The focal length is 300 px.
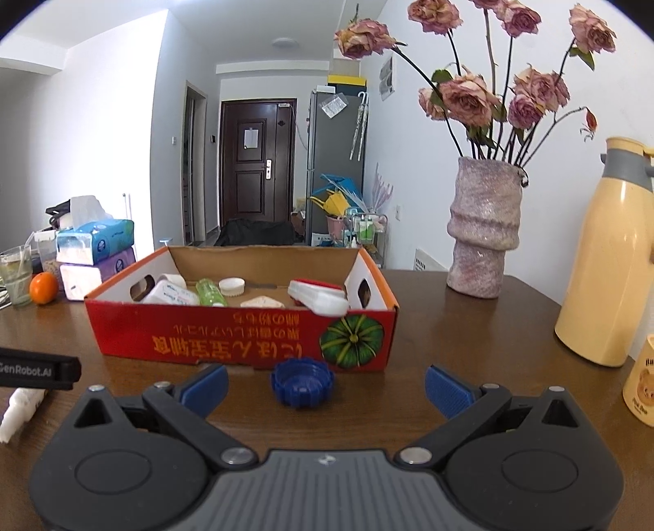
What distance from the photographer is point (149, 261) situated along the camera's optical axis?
15.40 inches

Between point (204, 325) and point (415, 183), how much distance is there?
1.51 m

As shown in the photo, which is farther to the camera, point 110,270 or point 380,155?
point 380,155

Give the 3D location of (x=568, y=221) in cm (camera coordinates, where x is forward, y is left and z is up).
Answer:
(50.4, -53.3, 16.4)

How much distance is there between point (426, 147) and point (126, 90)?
8.625 ft

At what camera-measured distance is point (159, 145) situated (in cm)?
229.1

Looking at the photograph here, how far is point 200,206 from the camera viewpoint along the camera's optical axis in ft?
11.87

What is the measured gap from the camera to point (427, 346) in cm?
34.2

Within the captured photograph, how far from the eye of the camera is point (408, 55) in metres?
1.36

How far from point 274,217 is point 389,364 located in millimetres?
4521

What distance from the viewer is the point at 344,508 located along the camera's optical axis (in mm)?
42

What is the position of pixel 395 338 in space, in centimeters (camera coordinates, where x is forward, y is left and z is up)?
(35.9, -8.1, -5.2)

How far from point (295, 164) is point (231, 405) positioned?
4.54 metres

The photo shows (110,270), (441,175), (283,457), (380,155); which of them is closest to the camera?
(283,457)

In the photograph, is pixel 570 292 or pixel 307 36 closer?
pixel 570 292

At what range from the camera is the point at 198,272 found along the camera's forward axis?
1.543 feet

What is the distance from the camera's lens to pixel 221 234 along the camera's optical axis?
170.0cm

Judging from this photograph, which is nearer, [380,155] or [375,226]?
[375,226]

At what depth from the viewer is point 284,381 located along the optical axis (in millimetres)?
262

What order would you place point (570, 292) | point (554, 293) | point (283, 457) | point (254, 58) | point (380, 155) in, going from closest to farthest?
point (283, 457) → point (570, 292) → point (554, 293) → point (380, 155) → point (254, 58)

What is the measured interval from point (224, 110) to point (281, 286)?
460.4 centimetres

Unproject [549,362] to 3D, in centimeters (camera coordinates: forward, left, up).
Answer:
(30.1, -27.6, -8.5)

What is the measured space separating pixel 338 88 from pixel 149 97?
1834 millimetres
